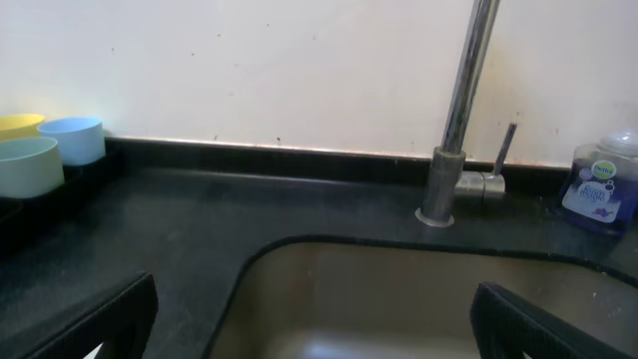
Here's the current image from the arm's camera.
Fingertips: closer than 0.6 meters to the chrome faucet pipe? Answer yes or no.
yes
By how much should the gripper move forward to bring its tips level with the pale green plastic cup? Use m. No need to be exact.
0.26 meters
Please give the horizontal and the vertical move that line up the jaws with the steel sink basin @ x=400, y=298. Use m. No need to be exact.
right by 0.09 meters, down by 0.21 meters
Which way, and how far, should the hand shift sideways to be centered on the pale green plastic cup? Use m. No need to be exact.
left by 0.34 meters
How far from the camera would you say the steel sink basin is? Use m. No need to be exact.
0.37 meters
